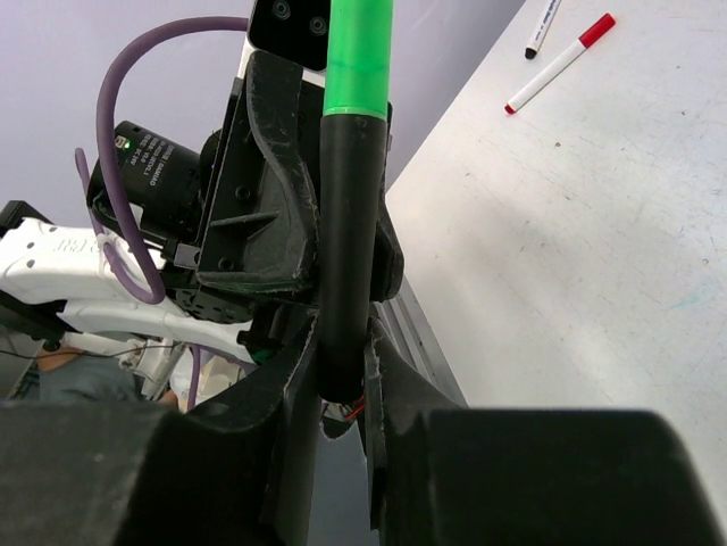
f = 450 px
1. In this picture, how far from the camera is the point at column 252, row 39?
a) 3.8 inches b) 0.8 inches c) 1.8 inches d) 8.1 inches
d
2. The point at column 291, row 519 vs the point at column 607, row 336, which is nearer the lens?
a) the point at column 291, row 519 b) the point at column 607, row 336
a
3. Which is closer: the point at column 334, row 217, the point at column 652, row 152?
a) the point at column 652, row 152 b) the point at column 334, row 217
b
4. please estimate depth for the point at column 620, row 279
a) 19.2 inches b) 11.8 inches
b
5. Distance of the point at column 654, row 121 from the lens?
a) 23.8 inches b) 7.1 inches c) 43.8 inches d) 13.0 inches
d
